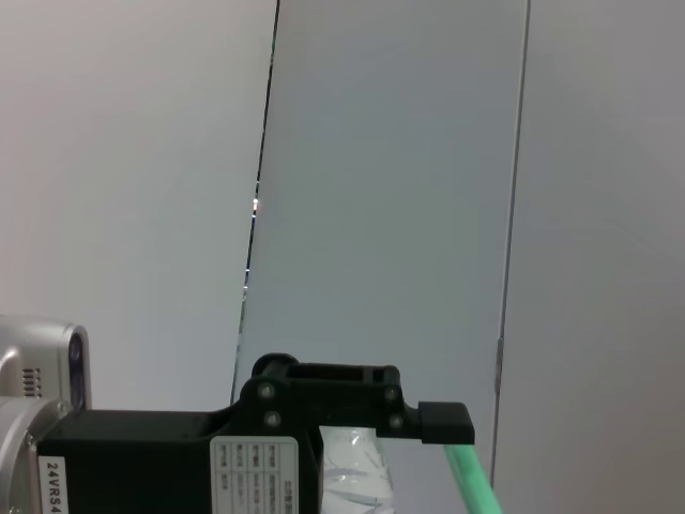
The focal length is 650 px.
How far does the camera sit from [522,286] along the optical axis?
572mm

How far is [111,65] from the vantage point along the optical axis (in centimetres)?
74.4

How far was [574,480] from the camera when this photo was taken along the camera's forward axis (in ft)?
1.676

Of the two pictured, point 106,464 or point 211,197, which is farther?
point 211,197

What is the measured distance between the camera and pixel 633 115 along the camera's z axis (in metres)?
0.525

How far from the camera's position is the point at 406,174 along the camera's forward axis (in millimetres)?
694

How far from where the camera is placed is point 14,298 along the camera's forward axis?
673 mm

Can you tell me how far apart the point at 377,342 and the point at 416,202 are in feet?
0.499

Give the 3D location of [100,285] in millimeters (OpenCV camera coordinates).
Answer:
(-279, 30, 730)

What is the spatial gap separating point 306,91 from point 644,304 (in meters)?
0.512

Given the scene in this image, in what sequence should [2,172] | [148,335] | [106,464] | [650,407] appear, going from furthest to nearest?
[148,335]
[2,172]
[650,407]
[106,464]

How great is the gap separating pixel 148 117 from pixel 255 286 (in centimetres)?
24.8

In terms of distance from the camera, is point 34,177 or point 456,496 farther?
point 34,177

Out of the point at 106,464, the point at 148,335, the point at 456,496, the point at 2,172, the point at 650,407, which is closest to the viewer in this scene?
the point at 106,464

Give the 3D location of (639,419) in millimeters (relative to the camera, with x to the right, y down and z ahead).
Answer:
(214, 119, 484)

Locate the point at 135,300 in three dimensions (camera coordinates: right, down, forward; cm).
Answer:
(-24.9, 4.9, 75.7)

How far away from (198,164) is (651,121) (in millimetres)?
523

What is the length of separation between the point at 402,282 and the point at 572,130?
0.221 meters

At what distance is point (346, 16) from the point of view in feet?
2.648

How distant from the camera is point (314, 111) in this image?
0.825m

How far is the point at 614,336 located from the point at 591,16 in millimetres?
275

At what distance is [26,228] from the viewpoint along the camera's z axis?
0.680 meters

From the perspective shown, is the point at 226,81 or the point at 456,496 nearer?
the point at 456,496
